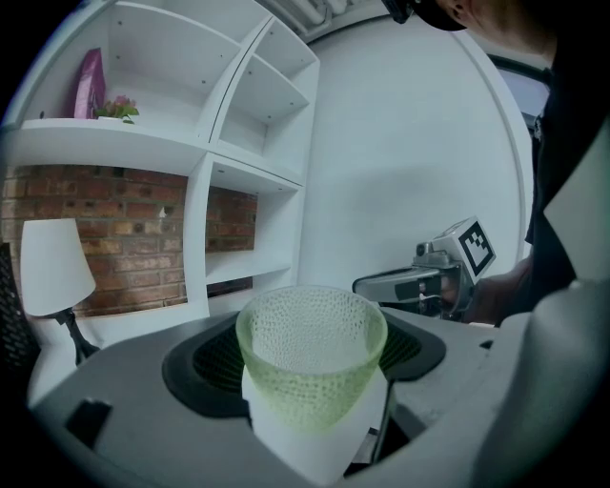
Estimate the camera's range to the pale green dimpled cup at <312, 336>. Around 105 mm.
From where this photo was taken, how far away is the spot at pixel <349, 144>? Roughly 522 mm.
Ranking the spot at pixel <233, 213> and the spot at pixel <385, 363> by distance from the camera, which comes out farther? That would be the spot at pixel <233, 213>.
